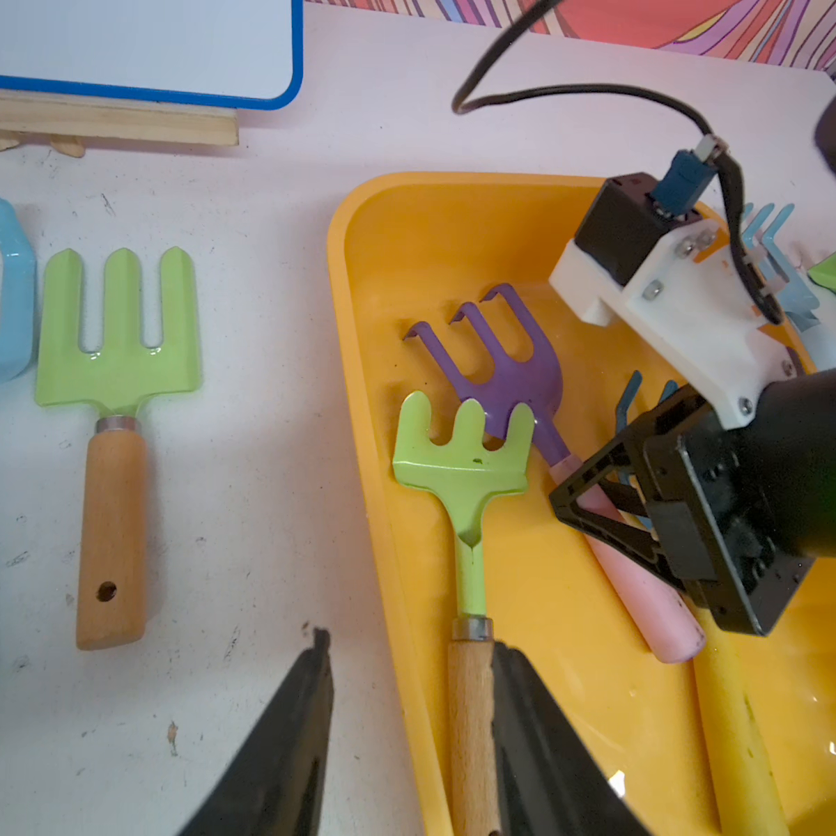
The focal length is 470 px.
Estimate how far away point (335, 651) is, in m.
0.205
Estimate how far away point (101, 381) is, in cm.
22.4
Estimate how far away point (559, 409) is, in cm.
28.2
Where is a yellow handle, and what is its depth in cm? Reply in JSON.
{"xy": [738, 756], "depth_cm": 21.1}
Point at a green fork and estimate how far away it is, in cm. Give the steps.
Pixel: (111, 378)
Opposite edges: (115, 251), (123, 643)
Apparent span = √((123 − 115)² + (643 − 251)²) = 392 px
Real span ≈ 18.4 cm
Distance = focal length × real span / apparent span = 470 × 18.4 / 392 = 22.1 cm
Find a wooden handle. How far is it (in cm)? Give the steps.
Pixel: (111, 590)
Opposite edges: (111, 646), (114, 429)
Apparent span = √((114 − 111)² + (646 − 429)²) = 217 px
Real span ≈ 8.1 cm
Distance = focal length × real span / apparent span = 470 × 8.1 / 217 = 17.5 cm
